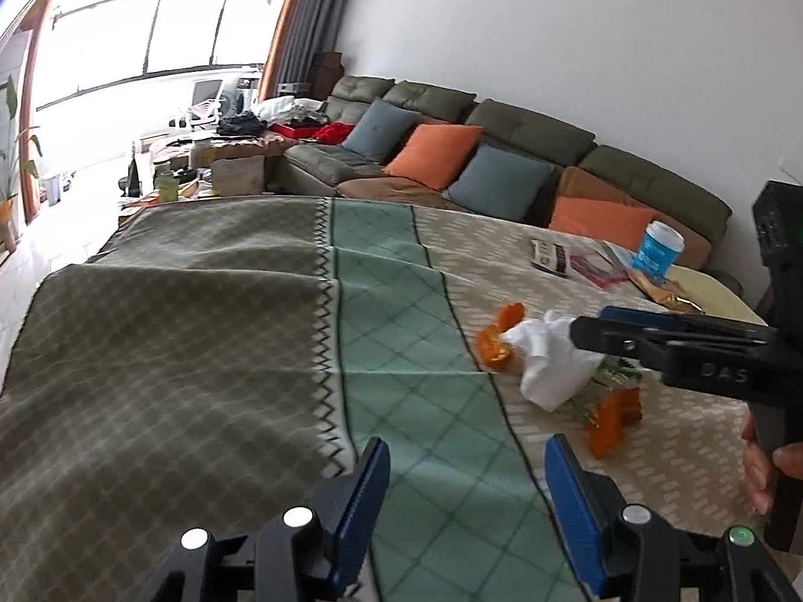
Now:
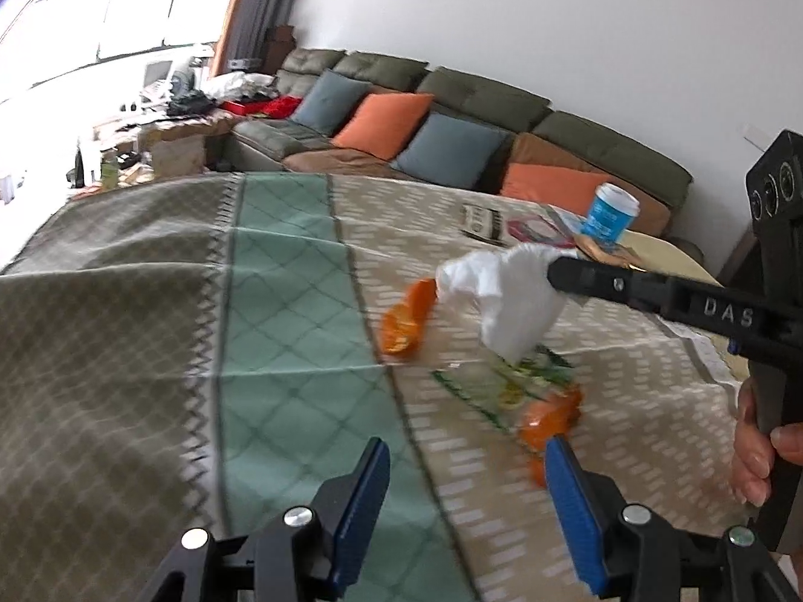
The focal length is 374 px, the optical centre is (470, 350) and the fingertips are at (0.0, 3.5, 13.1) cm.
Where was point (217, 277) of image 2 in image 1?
[330, 289]
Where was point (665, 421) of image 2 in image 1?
[708, 431]
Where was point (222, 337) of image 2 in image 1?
[337, 341]
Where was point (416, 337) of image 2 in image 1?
[511, 351]
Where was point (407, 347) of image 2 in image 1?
[505, 358]
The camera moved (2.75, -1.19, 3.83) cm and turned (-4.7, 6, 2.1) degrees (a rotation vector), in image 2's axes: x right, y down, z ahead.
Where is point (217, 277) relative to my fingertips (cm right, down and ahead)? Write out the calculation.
In image 1: (330, 289)
Lens distortion: too large to triangulate
Depth ≈ 17.1 cm
Right of the camera ≈ -14.1 cm
Down from the camera ≈ -4.1 cm
Offset = (right, down, depth) − fingertips = (-14.1, -4.1, 17.1) − (0.0, 3.5, 13.1) = (-14.1, -7.6, 4.0) cm
Between the fingers? no
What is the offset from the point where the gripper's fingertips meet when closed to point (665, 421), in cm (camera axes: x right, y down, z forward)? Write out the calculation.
In image 1: (708, 431)
Lens distortion: too large to triangulate
Depth ≈ 21.9 cm
Right of the camera ≈ 12.9 cm
Down from the camera ≈ 4.7 cm
Offset = (right, down, depth) − fingertips = (12.9, 4.7, 21.9) − (0.0, 3.5, 13.1) = (12.9, 1.2, 8.8) cm
Between the fingers? no
